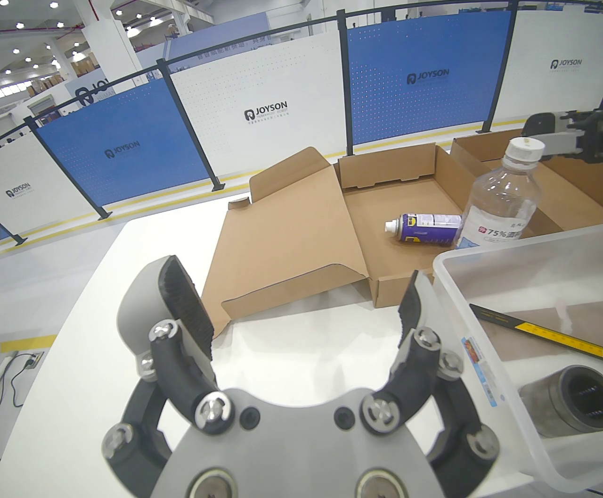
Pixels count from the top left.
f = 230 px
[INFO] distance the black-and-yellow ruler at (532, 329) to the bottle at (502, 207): 151 millimeters
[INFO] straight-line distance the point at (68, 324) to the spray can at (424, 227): 663 millimeters
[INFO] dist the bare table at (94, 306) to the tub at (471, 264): 619 millimeters
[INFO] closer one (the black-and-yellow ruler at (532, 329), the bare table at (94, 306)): The black-and-yellow ruler
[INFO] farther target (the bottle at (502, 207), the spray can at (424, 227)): The spray can
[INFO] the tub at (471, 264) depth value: 234 millimeters
